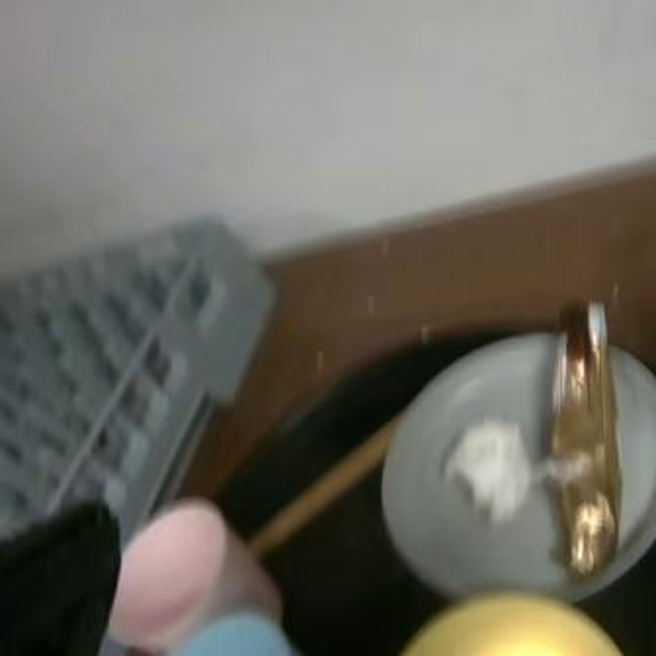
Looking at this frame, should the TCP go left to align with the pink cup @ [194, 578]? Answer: yes
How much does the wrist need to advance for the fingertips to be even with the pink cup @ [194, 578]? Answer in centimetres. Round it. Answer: 19
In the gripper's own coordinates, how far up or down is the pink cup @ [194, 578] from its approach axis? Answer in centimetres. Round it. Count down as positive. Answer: 22
